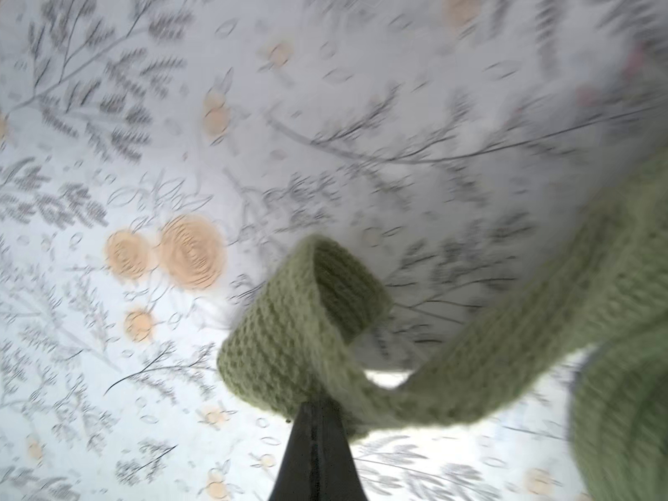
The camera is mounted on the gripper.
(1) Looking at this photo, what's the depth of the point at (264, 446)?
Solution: Close to 0.16 meters.
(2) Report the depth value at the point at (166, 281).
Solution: It's about 0.15 meters away.
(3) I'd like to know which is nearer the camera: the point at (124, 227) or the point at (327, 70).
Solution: The point at (327, 70) is the nearer one.
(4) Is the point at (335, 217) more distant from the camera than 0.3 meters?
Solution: No
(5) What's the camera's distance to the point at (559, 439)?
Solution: Maybe 0.14 meters.
